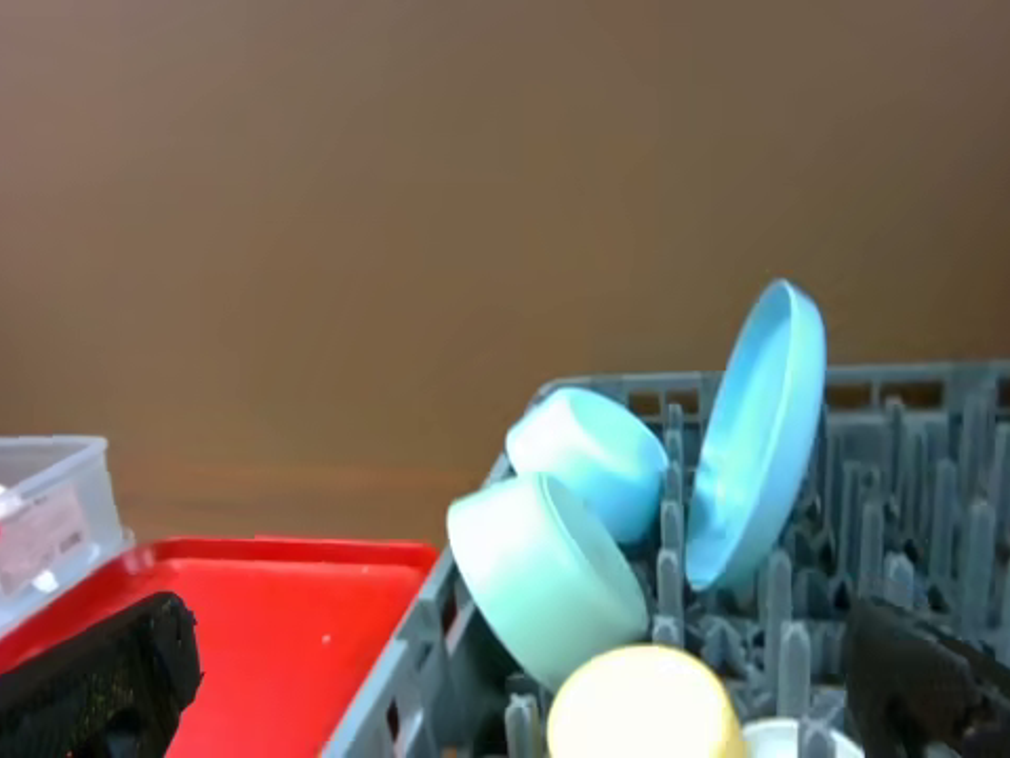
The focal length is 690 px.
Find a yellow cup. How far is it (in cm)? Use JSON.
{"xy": [642, 702], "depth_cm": 20.9}
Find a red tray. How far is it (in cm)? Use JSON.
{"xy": [297, 601], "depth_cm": 49.6}
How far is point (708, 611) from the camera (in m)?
0.409
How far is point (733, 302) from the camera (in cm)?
56.4
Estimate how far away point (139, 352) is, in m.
0.740
